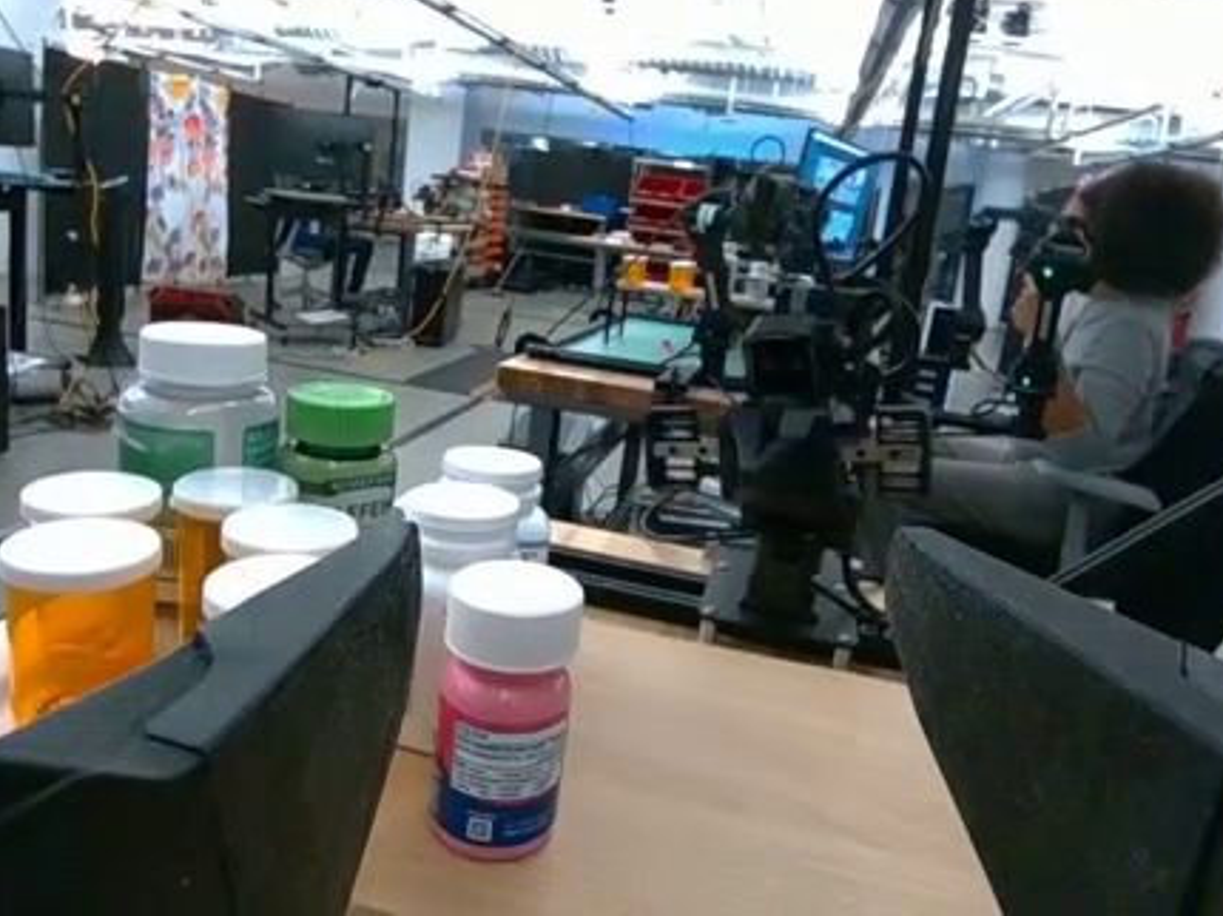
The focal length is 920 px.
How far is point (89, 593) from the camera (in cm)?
27.0
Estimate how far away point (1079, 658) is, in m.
0.07
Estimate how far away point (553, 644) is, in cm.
25.2
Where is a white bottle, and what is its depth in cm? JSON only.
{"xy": [490, 465], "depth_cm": 35.8}
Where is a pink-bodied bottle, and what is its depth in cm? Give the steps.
Position in the image: (516, 598)
Opposite edges: (488, 860), (520, 560)
Apparent size = sqrt((520 - 488)^2 + (860 - 560)^2) = 302 px
True size ≈ 8.6 cm
Distance from the camera = focal length * true size / apparent size = 920 * 8.6 / 302 = 26.2 cm
